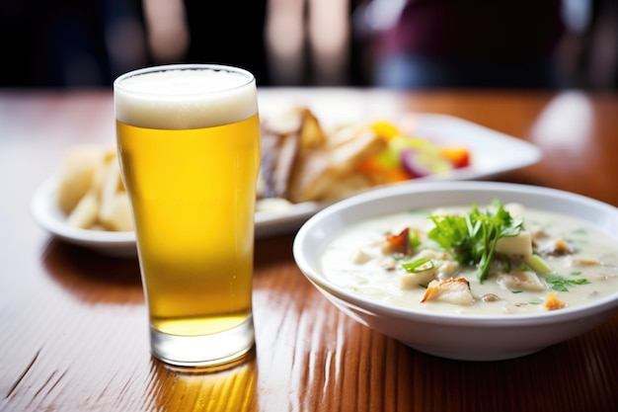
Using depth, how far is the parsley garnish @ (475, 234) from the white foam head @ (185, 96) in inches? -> roughly 6.7 inches
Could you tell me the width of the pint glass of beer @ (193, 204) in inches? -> Approximately 2.4 inches.
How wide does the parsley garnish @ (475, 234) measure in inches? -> 2.0 inches or so.
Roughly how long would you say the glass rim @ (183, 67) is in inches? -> About 2.8 inches.
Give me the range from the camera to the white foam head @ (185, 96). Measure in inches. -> Depth: 22.4 inches.
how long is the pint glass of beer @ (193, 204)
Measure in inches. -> Best guess, 5.9 inches.
